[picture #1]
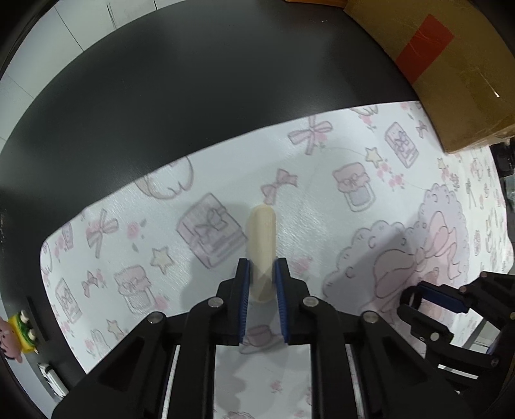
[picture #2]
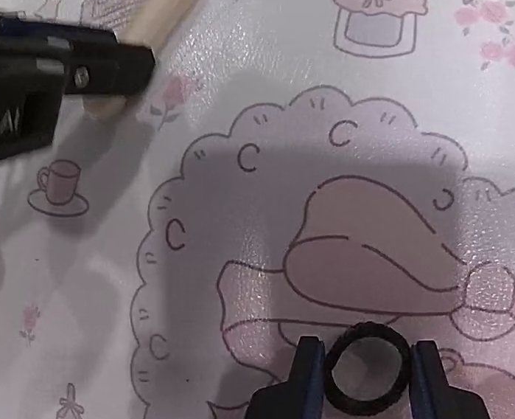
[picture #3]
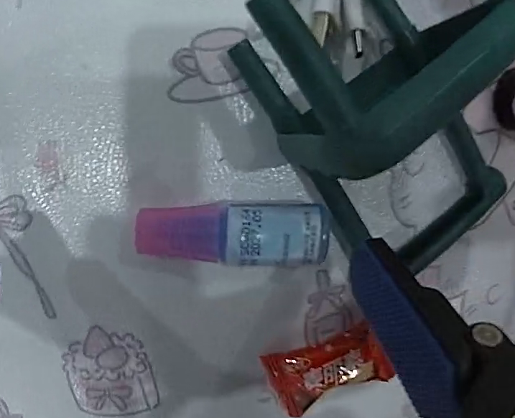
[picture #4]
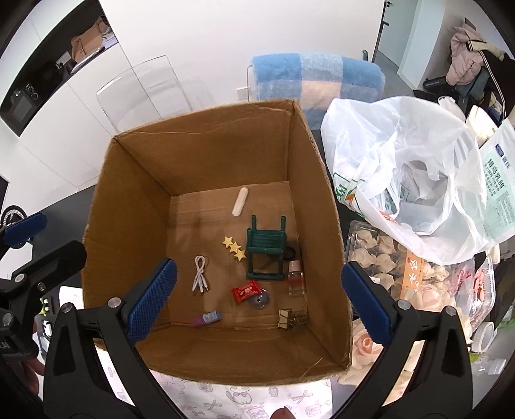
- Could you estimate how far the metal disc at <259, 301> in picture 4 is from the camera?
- 311 millimetres
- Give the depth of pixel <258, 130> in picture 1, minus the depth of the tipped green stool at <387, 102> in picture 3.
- 61 millimetres
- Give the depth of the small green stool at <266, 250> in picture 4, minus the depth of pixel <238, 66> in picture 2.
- 151 millimetres
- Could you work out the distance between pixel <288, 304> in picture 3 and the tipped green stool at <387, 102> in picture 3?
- 89 millimetres
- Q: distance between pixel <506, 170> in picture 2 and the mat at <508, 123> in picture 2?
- 15 millimetres
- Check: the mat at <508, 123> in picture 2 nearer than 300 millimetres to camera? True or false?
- true
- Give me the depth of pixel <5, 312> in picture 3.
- 136 millimetres
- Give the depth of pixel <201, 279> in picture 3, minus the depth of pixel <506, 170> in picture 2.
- 24 millimetres
